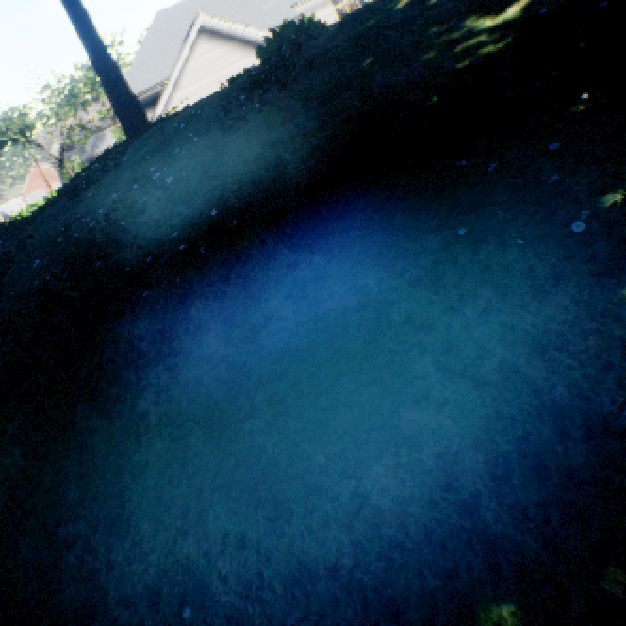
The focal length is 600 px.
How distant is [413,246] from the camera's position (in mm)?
4490

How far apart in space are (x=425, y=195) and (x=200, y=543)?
290 cm

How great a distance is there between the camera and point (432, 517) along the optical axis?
313 centimetres

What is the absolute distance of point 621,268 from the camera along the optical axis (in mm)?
3641

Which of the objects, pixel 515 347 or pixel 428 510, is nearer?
pixel 428 510

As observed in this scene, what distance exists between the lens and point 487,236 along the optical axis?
423 cm

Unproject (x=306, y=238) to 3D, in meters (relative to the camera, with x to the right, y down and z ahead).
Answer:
(-0.07, -0.65, 5.17)

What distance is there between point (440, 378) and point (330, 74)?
200 inches

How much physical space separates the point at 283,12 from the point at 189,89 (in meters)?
7.57

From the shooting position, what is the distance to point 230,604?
3.22m

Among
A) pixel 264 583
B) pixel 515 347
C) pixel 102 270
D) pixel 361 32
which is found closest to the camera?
pixel 264 583

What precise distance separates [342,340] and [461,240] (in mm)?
1086

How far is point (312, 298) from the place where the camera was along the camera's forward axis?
4.60 metres

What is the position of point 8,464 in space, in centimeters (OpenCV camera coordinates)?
(-253, 125, 493)

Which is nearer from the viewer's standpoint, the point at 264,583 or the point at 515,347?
the point at 264,583

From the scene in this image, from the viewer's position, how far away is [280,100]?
7662mm

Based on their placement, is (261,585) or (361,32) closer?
(261,585)

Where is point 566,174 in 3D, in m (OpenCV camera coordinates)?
(1.68, -0.95, 4.21)

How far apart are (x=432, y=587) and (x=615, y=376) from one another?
4.45 ft

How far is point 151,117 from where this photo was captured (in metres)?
32.0

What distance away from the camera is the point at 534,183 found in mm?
4229

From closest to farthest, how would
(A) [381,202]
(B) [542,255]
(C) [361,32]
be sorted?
(B) [542,255]
(A) [381,202]
(C) [361,32]

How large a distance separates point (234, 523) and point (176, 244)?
3478 millimetres
